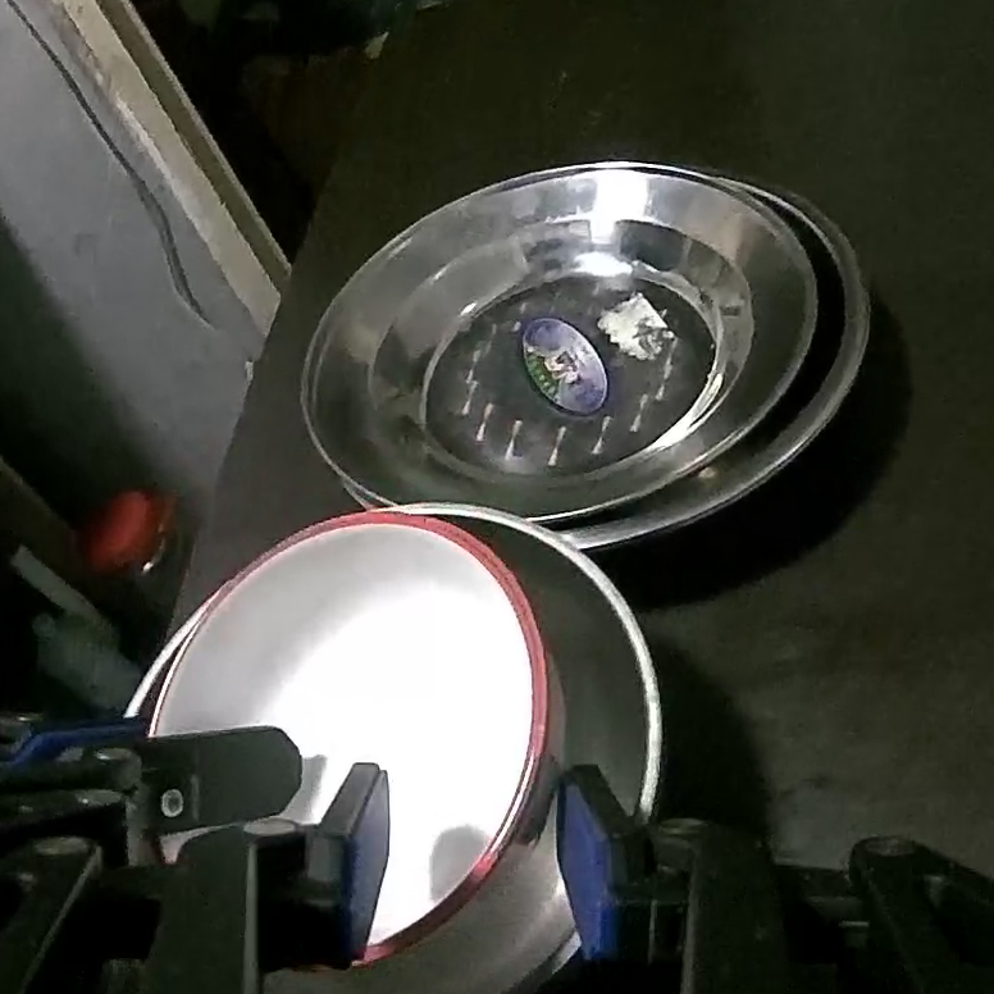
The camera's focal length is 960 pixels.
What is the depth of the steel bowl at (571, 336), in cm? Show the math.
Physical size ≈ 15.8 cm
Edges: (303, 411), (814, 279)
Apparent size = √((814 − 303)² + (411 − 279)²) = 528 px
Distance = focal length × physical size / apparent size = 960 × 15.8 / 528 = 28.7 cm
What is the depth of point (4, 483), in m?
1.194
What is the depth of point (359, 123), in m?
0.494
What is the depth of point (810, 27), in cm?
40.4
